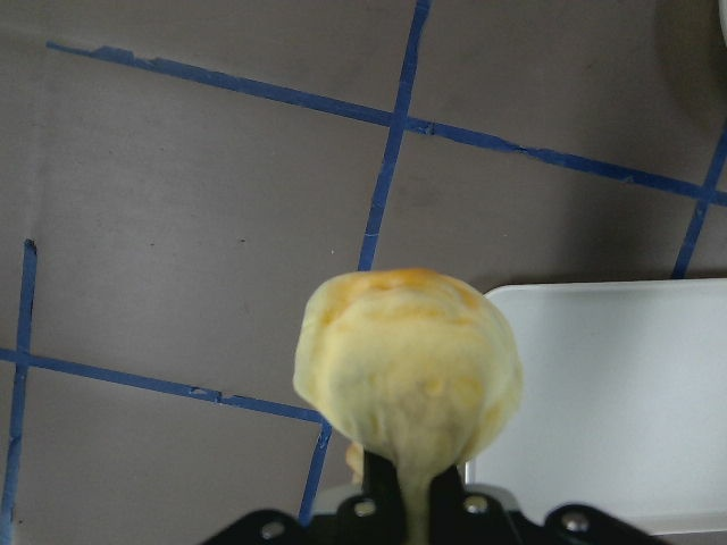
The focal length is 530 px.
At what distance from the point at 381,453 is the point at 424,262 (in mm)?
267

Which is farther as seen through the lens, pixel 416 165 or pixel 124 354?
pixel 124 354

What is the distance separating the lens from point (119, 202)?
383 millimetres

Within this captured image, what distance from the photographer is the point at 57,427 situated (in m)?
0.421

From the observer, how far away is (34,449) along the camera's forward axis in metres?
0.425

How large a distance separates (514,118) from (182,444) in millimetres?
358

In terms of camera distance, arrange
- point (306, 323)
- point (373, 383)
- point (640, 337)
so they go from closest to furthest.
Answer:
1. point (373, 383)
2. point (306, 323)
3. point (640, 337)

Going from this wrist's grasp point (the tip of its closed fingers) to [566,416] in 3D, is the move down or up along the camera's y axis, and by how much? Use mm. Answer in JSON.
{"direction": "down", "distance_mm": 57}

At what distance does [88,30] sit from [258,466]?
0.346 m

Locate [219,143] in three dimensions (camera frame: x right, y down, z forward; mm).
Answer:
(-104, -92, 375)

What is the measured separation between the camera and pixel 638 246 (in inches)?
15.56

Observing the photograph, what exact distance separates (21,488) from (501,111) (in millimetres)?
484

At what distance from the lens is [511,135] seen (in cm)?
37.7

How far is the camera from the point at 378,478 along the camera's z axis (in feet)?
0.420

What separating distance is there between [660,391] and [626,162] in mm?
182

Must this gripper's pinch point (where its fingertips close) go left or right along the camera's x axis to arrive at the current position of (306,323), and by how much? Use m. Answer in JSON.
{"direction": "left", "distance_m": 0.029}

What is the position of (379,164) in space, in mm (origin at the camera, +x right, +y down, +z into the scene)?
(10, -78, 380)

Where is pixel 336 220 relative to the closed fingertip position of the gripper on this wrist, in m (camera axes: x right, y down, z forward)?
(-0.033, -0.096, 0.228)

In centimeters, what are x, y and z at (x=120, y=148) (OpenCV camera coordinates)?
(-17.4, -8.8, 37.5)

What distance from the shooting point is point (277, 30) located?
0.360 m

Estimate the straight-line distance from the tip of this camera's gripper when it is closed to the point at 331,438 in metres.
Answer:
0.279

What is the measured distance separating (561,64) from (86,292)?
0.383 meters

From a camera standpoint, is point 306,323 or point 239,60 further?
point 239,60

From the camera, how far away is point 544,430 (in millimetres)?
422

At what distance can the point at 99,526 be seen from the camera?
1.447 feet

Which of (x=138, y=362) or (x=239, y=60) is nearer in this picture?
(x=239, y=60)

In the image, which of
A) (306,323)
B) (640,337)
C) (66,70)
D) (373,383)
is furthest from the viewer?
(640,337)
